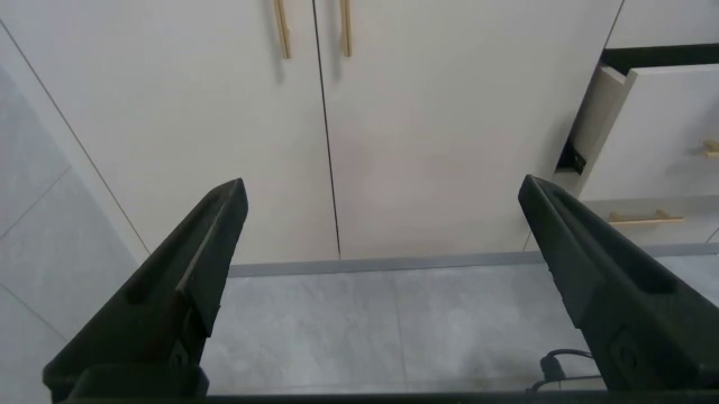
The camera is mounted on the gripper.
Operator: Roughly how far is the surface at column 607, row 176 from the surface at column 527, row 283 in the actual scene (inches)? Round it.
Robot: 14 inches.
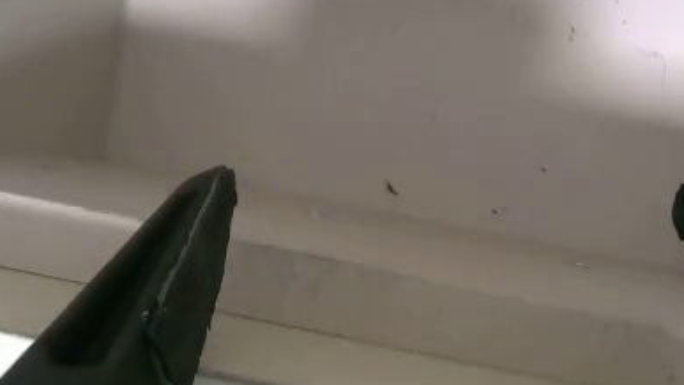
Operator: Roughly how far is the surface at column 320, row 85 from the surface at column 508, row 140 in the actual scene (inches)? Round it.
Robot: 4 inches.
